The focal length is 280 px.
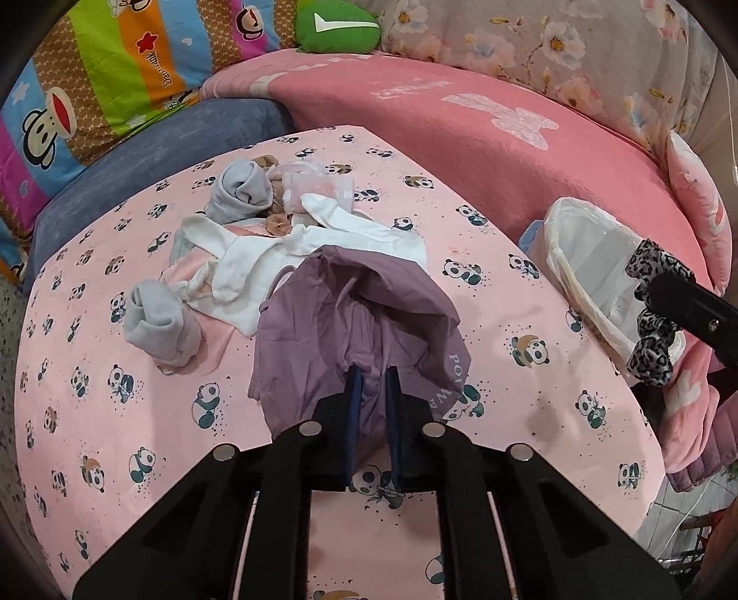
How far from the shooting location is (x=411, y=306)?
0.398ft

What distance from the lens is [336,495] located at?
0.453 ft

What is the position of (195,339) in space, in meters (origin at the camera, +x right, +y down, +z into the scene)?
(-0.123, 0.025, 0.164)

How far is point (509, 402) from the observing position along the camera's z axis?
175 mm

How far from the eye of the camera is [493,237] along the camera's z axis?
0.267 m

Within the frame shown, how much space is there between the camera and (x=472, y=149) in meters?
0.378

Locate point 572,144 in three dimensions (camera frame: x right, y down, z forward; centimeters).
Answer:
(38.9, -31.3, 39.6)

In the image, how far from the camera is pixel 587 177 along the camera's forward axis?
320 mm

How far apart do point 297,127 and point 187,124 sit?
301 millimetres

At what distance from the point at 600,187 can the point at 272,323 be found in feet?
1.570

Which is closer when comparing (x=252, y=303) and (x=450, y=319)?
(x=450, y=319)

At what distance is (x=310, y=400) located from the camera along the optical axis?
115mm

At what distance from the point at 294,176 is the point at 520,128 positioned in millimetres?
408

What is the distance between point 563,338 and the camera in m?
0.204

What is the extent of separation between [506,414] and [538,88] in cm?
106.2

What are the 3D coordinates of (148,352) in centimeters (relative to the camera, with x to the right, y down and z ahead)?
(-14.6, 3.2, 13.7)

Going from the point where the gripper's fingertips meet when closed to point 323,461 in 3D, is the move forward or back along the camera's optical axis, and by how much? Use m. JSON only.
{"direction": "back", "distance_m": 0.063}

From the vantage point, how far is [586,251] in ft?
1.132

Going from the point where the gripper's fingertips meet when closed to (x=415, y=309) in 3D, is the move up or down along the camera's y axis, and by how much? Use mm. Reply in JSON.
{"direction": "up", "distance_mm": 32}

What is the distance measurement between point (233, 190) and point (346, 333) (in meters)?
0.162

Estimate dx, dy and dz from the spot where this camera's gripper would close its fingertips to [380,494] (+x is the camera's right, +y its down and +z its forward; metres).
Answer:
(0.003, 0.078, 0.009)

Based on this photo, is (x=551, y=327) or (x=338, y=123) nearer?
(x=551, y=327)

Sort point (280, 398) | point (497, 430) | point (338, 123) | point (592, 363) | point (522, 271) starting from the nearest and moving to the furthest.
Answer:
point (280, 398), point (497, 430), point (592, 363), point (522, 271), point (338, 123)

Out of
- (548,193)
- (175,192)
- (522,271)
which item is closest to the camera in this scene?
(522,271)

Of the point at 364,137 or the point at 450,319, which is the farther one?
the point at 364,137

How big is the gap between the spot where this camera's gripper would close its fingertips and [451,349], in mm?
39

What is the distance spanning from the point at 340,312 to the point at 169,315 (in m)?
0.109
